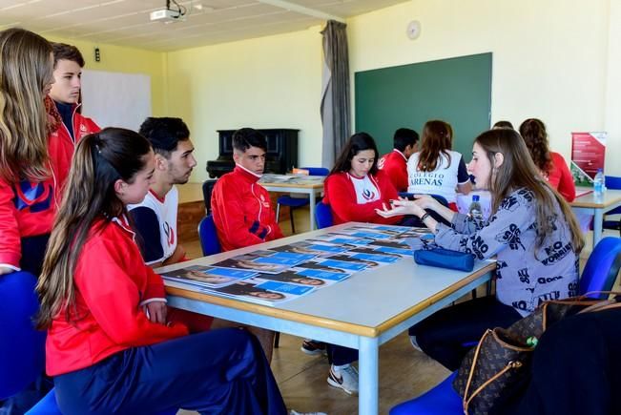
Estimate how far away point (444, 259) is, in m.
1.694
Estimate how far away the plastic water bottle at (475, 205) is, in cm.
308.3
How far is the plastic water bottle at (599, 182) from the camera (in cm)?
397.7
